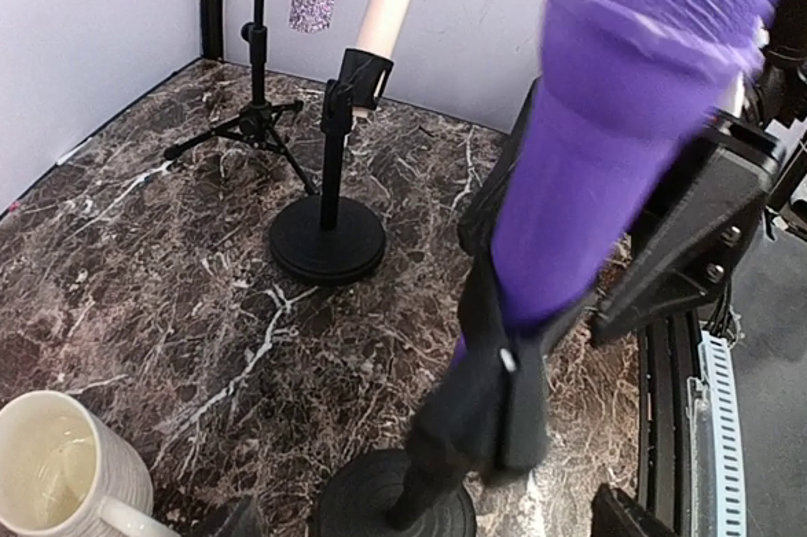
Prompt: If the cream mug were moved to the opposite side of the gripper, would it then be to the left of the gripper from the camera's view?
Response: no

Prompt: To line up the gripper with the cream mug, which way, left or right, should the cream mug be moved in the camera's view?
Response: right

